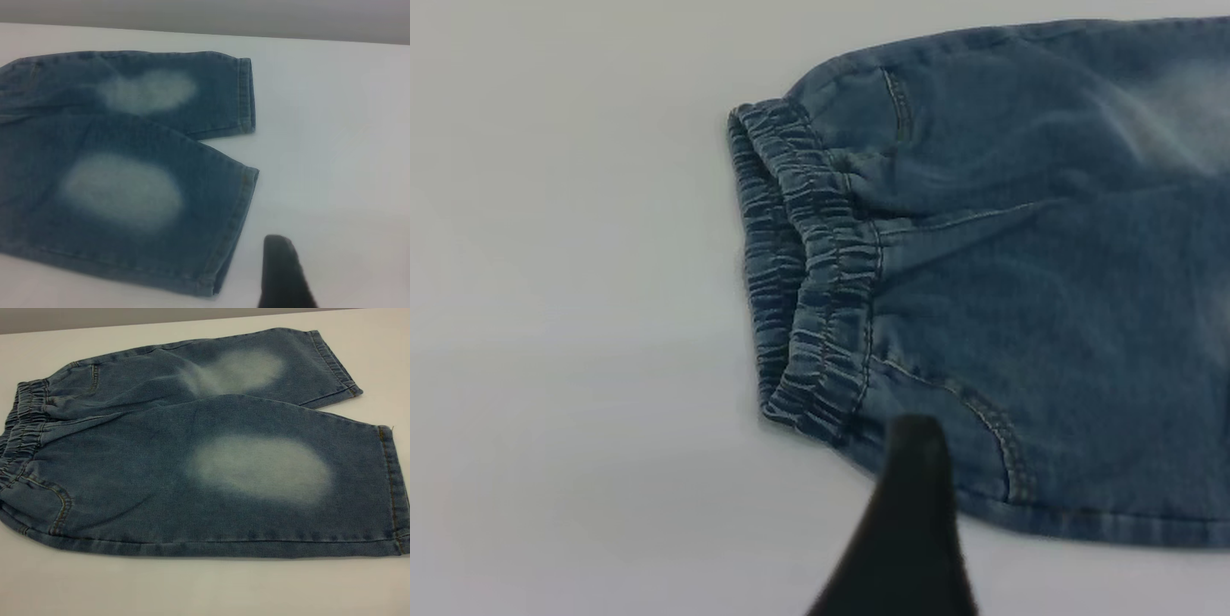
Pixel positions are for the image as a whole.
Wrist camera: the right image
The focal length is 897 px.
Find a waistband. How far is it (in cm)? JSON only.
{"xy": [805, 287], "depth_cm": 49.5}
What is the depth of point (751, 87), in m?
0.642
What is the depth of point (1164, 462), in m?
0.476
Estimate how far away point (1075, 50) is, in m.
0.640
